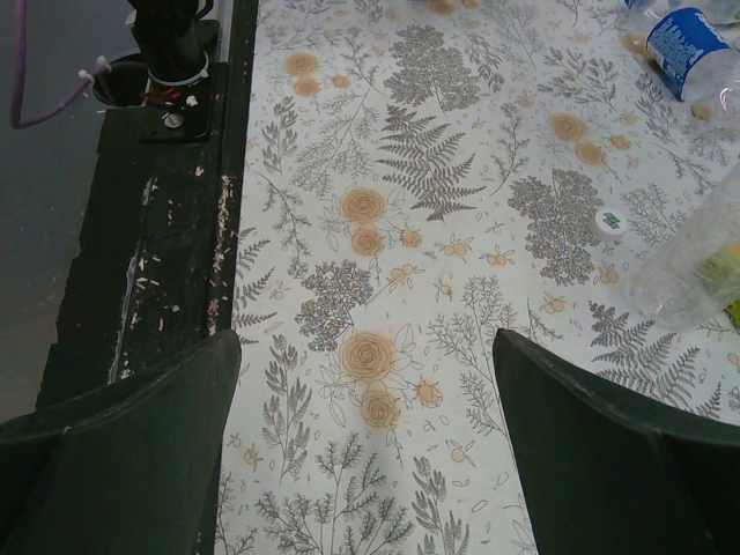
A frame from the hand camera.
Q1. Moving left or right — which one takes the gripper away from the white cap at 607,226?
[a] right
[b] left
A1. b

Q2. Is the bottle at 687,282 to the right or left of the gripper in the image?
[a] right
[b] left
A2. a

